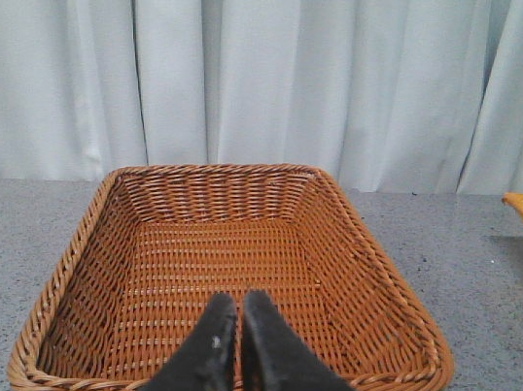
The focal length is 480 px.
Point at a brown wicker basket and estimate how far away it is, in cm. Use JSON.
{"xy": [168, 237], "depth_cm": 49.4}
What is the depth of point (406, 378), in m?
0.251
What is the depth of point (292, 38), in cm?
57.7
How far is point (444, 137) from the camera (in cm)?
61.9
